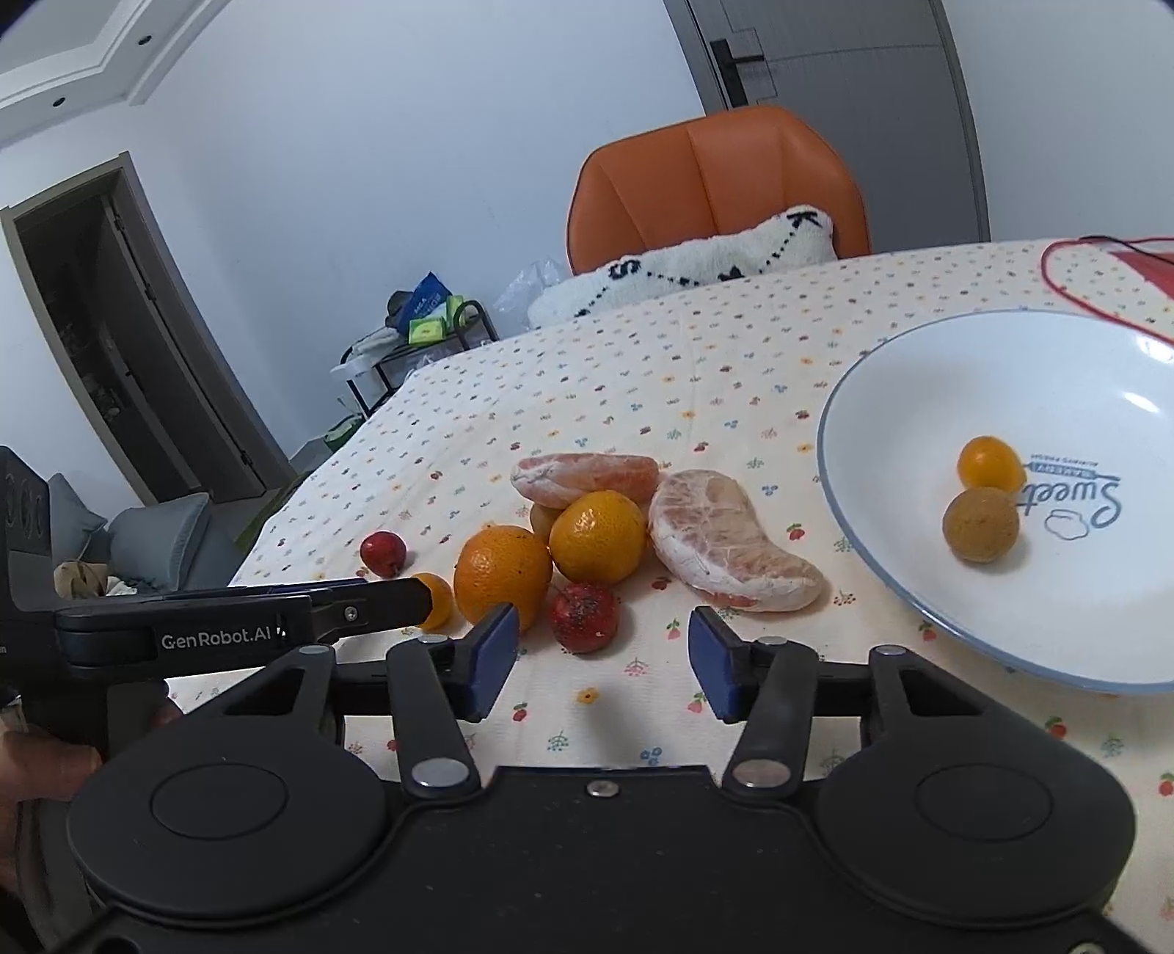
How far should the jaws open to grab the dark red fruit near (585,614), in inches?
My estimate is 1.0 in.

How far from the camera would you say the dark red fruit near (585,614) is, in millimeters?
It's roughly 189 mm from the lens.

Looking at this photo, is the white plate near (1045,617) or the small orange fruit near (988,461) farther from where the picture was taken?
The small orange fruit, by depth.

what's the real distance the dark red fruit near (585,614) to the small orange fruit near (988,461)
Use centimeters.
Close to 15.6 cm.

